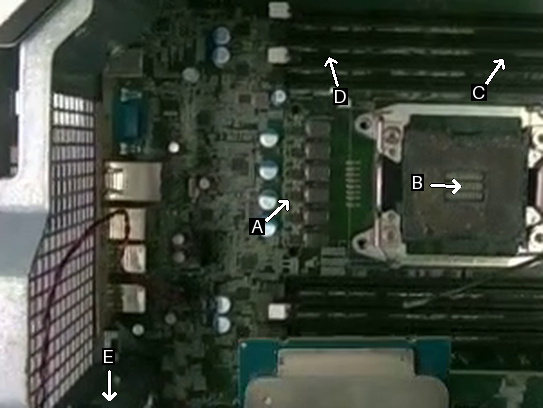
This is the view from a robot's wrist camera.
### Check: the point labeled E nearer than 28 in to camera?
yes

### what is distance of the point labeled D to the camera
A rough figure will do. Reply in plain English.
The point labeled D sits about 13 in away.

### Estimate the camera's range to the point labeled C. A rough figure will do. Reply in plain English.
Estimated at 13 in.

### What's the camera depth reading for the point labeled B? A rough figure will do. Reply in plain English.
It's roughly 13 in from the lens.

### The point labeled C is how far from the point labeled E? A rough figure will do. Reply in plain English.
I'd say 9 in.

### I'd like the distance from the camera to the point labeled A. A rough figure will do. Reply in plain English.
Around 13 in.

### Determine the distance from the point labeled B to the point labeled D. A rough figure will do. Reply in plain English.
Best guess: 3 in.

